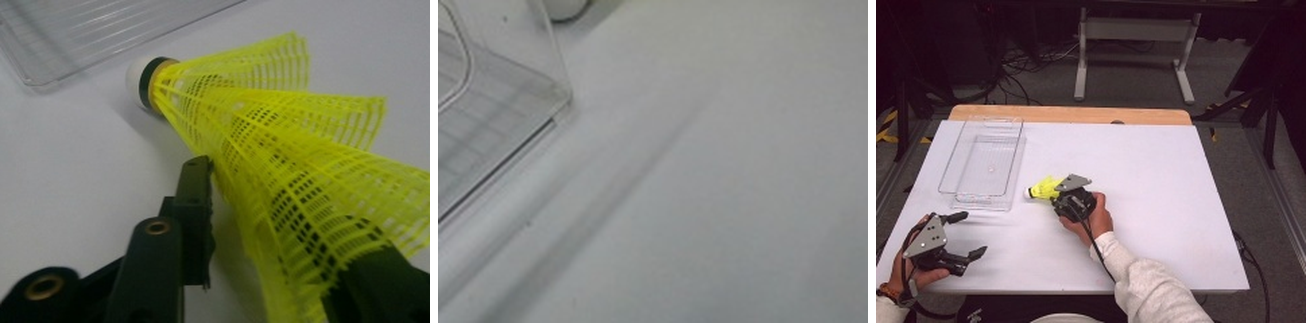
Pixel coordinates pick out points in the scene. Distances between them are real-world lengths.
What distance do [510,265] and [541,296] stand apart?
1.5 cm

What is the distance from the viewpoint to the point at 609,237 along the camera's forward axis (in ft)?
0.519

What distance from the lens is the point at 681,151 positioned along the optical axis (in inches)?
6.96

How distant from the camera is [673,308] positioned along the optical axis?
14.1 cm

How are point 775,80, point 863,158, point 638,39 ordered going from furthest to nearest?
point 638,39, point 775,80, point 863,158

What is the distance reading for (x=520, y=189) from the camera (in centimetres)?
17.5

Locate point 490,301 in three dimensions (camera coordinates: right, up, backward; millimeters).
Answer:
(-44, -38, -150)

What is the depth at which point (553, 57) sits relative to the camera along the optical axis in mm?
186

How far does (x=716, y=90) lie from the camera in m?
0.194

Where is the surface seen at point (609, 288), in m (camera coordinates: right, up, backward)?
(-0.012, -0.034, -0.147)

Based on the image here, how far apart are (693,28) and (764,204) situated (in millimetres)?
91

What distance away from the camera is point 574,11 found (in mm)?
236

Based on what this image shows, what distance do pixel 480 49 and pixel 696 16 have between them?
0.099 metres

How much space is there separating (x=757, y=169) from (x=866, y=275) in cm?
4.4

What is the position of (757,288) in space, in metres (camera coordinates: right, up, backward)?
(0.026, -0.032, -0.141)

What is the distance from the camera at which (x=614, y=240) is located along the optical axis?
157 millimetres

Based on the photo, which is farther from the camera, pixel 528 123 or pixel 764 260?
pixel 528 123

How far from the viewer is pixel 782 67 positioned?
0.646 feet

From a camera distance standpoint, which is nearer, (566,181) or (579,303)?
(579,303)

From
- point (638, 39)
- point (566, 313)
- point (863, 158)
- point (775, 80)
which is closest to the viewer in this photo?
point (566, 313)

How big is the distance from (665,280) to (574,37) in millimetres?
122

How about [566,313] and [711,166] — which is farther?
[711,166]

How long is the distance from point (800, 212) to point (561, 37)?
127 millimetres
